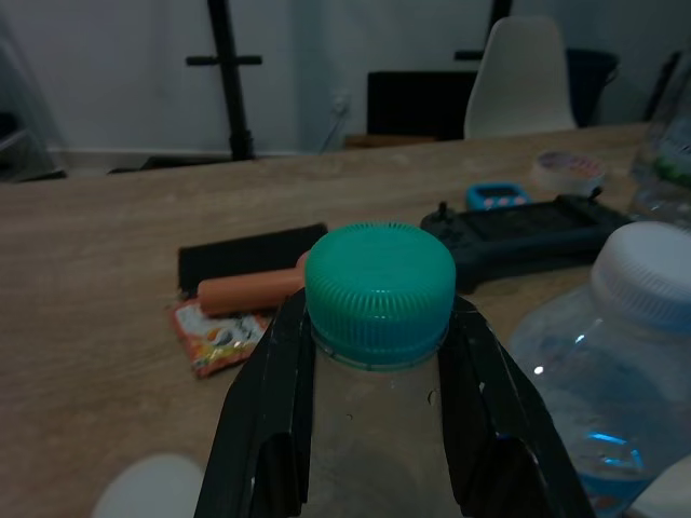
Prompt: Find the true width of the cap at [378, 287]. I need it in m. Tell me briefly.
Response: For the cap at [378, 287], the width is 0.027 meters.

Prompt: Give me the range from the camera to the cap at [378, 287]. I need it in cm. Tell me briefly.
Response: From where the picture was taken, the cap at [378, 287] is about 7.4 centimeters away.

